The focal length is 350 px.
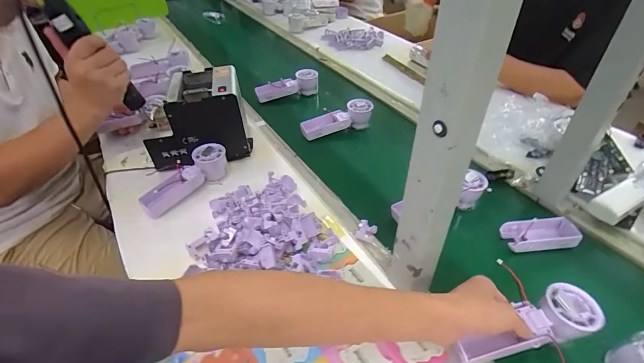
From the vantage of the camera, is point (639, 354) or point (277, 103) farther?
point (277, 103)

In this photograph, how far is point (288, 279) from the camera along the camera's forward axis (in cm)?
31.5

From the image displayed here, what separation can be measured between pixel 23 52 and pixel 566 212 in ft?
3.63

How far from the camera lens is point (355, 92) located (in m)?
0.97

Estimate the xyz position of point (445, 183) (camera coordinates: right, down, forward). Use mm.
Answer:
(116, 2, 327)

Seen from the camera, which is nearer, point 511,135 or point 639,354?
point 639,354

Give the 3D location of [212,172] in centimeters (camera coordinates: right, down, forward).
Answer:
(-20.0, -1.6, 63.6)

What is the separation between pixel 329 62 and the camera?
3.577 feet

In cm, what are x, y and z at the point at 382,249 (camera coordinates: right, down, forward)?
(9.4, 10.5, 53.9)

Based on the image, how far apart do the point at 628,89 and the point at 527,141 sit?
23.3 cm

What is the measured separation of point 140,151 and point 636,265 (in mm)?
902

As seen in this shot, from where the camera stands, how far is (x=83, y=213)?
33.54 inches

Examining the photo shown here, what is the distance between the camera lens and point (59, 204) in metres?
0.81

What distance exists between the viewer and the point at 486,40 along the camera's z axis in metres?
0.24

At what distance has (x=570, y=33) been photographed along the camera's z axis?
893mm

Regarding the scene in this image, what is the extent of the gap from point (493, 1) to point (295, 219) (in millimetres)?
373

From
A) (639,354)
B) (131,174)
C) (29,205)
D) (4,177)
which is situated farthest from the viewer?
(29,205)

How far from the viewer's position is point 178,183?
61.7 centimetres

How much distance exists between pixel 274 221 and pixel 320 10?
1221 millimetres

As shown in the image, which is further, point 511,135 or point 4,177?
point 511,135

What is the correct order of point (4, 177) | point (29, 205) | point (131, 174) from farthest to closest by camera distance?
point (29, 205) > point (131, 174) > point (4, 177)

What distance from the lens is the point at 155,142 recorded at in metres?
0.65

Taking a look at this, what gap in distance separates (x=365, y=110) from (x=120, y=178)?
529 millimetres
